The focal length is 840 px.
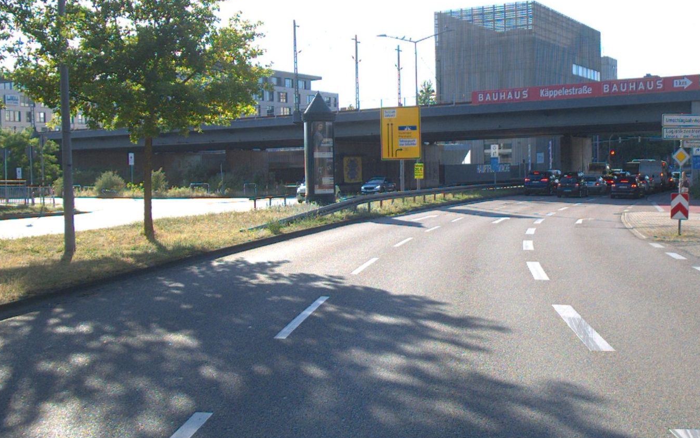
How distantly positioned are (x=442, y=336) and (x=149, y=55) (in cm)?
1305

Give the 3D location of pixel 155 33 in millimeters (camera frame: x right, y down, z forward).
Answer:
(-4371, -3999, 19318)

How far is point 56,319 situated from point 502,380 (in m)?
5.39

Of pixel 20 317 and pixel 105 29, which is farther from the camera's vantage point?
pixel 105 29

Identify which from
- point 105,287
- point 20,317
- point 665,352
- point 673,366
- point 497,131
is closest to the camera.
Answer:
point 673,366

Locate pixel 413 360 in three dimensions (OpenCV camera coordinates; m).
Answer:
(0.58, 1.23, 7.76)

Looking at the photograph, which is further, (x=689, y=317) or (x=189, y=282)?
(x=189, y=282)

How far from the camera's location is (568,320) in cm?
999

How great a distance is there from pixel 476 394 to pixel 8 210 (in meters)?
29.7

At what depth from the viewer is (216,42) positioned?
21.4 meters

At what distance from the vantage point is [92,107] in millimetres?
22448

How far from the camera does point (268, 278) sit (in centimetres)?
1402

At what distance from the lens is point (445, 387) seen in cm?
678

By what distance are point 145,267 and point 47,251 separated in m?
4.89

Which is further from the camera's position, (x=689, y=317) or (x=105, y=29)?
(x=105, y=29)

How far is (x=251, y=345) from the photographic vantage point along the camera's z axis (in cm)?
838

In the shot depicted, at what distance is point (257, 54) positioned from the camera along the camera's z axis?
23314 millimetres

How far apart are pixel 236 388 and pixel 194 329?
8.67ft

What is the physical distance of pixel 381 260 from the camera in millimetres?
17364

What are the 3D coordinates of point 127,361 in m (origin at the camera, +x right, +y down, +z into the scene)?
(-1.93, 1.18, 7.53)

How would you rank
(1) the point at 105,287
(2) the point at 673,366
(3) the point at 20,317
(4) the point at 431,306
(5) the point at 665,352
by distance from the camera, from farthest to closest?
(1) the point at 105,287 > (4) the point at 431,306 > (3) the point at 20,317 > (5) the point at 665,352 > (2) the point at 673,366

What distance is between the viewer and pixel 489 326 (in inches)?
378

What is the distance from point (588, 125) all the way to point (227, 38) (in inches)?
1829
